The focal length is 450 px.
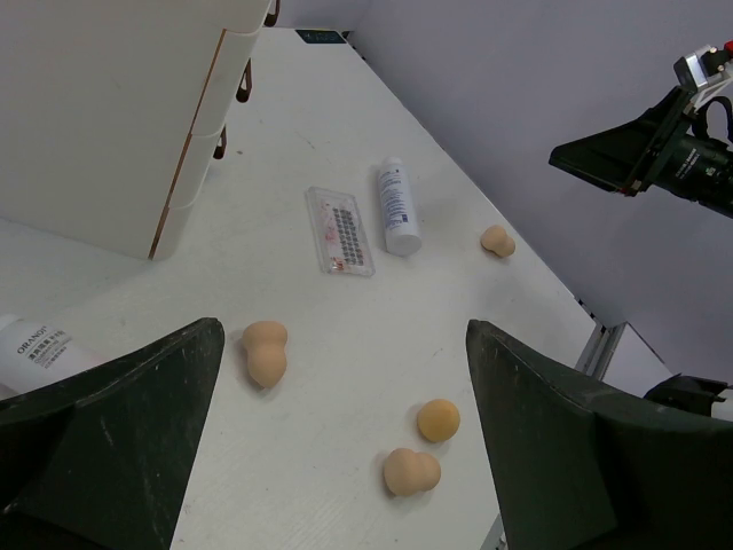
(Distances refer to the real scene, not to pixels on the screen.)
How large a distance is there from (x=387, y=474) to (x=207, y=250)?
26.6 centimetres

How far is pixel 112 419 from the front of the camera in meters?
0.086

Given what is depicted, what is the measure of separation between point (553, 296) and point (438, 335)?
0.945ft

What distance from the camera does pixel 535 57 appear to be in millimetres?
707

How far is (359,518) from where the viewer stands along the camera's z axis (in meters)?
0.373

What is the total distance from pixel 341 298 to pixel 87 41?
31.7cm

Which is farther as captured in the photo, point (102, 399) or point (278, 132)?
point (278, 132)

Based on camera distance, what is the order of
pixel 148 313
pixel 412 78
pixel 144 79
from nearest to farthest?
pixel 144 79 < pixel 148 313 < pixel 412 78

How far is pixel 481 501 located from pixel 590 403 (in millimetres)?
424

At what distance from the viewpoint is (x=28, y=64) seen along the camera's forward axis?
0.820 feet

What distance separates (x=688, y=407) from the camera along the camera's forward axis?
47.6 cm

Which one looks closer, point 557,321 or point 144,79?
point 144,79

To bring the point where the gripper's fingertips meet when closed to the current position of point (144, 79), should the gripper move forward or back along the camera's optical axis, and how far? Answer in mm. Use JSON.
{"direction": "forward", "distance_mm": 109}

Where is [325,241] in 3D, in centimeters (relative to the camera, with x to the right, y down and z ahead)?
(-3.7, -4.4, 52.2)

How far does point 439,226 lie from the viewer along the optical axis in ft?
2.151

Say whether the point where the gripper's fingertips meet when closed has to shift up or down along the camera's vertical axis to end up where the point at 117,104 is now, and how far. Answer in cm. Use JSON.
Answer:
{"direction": "up", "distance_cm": 12.3}

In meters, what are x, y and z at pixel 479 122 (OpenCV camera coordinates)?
(0.216, -0.280, 0.798)

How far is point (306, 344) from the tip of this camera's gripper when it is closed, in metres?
0.293

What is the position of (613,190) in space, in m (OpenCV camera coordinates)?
(0.274, -0.095, 0.479)

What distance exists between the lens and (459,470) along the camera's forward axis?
450 mm

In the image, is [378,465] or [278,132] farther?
[278,132]

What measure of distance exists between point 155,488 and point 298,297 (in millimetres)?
358

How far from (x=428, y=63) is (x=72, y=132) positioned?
679mm

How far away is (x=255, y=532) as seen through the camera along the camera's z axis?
32.9 centimetres

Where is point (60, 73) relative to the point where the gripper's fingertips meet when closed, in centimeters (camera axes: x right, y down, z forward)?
(-16.5, -13.4, 10.5)

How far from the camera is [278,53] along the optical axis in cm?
68.2

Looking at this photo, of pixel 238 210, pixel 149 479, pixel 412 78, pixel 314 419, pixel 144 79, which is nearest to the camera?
pixel 149 479
